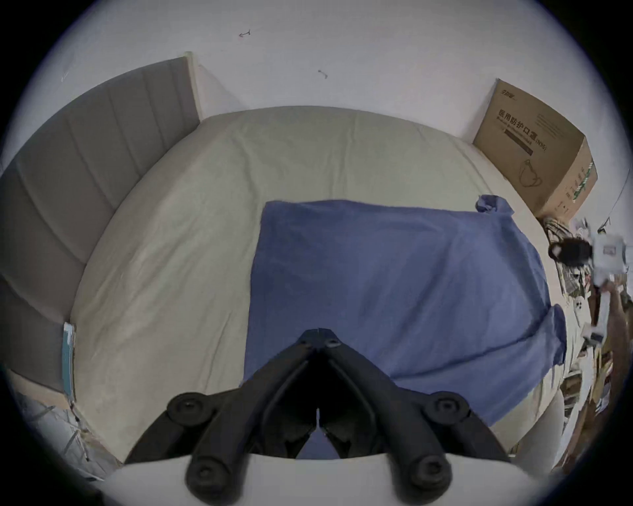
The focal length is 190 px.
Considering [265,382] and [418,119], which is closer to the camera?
[265,382]

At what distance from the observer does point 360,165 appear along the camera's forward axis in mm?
375

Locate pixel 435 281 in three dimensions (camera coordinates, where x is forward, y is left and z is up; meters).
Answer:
(0.228, -0.166, -0.038)

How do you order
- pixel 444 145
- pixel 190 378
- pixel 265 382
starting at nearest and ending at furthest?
pixel 265 382, pixel 190 378, pixel 444 145

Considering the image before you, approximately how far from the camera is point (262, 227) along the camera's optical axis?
0.26 meters

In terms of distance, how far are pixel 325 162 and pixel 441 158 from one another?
411 mm

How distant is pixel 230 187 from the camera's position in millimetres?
315

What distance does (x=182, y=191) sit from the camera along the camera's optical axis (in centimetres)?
31.4

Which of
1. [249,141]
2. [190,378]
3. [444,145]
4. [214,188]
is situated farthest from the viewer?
[444,145]

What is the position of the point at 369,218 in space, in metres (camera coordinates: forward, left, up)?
(0.283, -0.083, 0.056)

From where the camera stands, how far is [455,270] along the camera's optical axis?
0.24 m

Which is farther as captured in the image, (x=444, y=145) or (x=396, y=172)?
(x=444, y=145)

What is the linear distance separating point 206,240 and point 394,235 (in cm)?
28.0

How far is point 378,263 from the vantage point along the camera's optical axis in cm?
23.9

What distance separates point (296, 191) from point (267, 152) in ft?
0.58

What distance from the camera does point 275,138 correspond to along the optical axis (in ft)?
1.46

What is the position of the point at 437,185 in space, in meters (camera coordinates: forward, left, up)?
(0.365, -0.285, 0.163)

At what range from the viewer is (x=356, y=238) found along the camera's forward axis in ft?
0.85

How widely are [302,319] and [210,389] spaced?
133 mm

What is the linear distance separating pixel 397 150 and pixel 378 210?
0.978ft

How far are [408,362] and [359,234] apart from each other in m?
0.18

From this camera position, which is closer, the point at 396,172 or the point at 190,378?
the point at 190,378

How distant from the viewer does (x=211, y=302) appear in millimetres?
198
